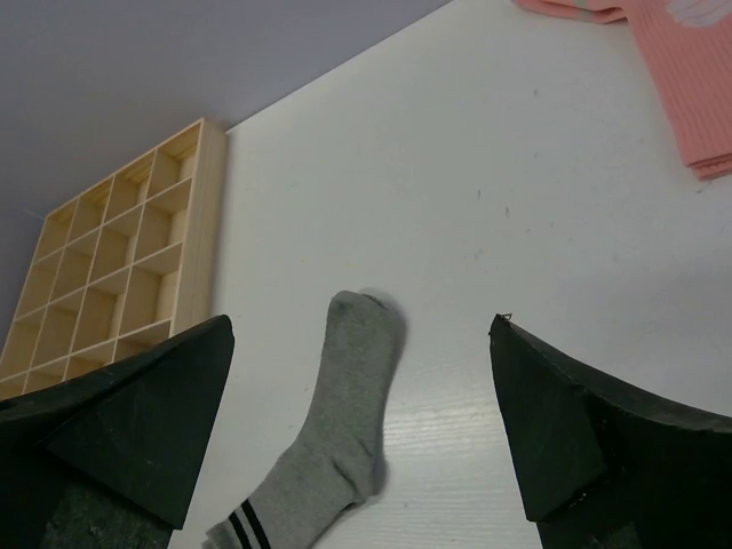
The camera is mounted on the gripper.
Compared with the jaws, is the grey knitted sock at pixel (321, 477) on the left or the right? left
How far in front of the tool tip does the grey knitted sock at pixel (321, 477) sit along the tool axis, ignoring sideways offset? about 0.035 meters
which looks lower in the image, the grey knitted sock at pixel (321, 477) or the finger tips the grey knitted sock at pixel (321, 477)
